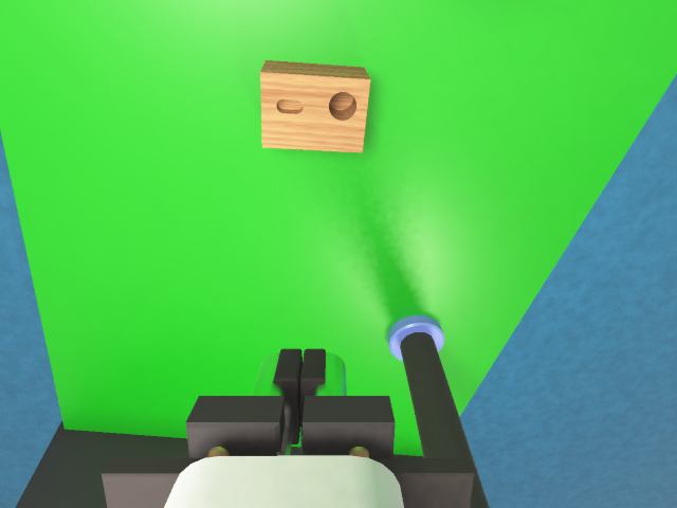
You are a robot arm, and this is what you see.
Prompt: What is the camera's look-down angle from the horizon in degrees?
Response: 55 degrees

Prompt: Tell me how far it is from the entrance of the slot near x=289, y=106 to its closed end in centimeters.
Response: 1.3 cm

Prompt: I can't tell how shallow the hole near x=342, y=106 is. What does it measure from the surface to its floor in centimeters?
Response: 3.6 cm

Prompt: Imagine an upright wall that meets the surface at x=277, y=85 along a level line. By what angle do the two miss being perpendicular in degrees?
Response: 0 degrees

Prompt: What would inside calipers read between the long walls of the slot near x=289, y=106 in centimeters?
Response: 1.4 cm

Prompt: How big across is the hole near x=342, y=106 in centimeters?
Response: 2.8 cm

